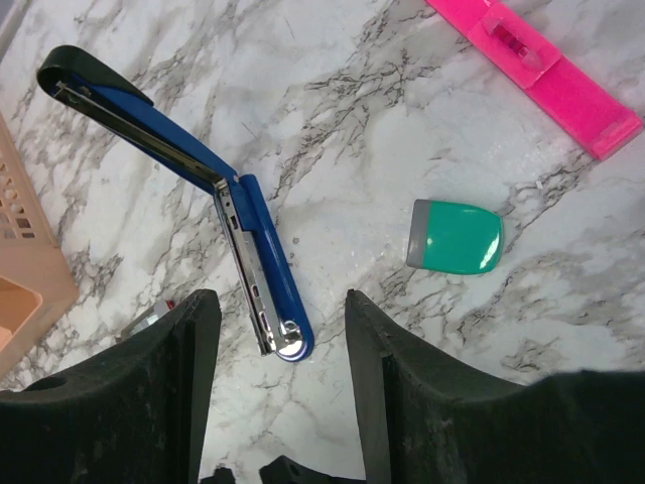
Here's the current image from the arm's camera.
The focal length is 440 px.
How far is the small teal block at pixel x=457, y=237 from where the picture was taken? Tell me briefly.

About 0.264 m from the camera.

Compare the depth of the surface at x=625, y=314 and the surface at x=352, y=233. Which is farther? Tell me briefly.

The surface at x=352, y=233, by depth.

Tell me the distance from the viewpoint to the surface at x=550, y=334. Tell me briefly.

0.264 m, roughly.

